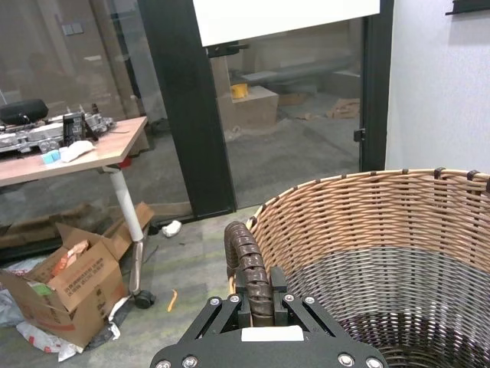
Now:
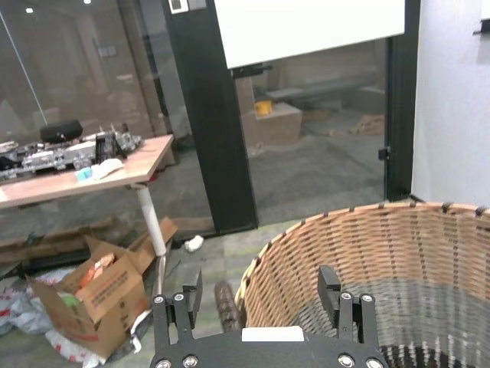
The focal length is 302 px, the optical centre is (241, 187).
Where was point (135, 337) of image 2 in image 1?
[113, 324]
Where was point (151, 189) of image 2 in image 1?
[125, 174]
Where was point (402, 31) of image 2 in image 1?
[377, 11]
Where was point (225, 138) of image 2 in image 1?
[201, 120]
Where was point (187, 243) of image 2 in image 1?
[164, 228]
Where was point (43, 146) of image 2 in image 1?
[3, 127]
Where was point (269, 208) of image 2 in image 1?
[247, 191]
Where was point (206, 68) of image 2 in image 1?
[180, 46]
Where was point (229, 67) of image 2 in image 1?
[204, 45]
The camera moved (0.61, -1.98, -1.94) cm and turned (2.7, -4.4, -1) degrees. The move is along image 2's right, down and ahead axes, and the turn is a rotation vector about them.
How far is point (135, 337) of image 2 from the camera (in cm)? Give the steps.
In image 1: (113, 324)
Lens distortion: small
Corrected for the turn = (113, 324) rotated by (-2.7, 4.4, 1) degrees = (135, 335)
Shift in y = 335 − 337 = -2 px, too small to triangulate
Estimated depth ≈ 131.3 cm
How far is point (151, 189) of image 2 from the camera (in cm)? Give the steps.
In image 1: (125, 174)
Lens distortion: small
Corrected for the turn = (125, 174) rotated by (-2.7, 4.4, 1) degrees = (151, 187)
Shift in y = 187 − 189 = -2 px, too small to triangulate
Estimated depth ≈ 186.1 cm
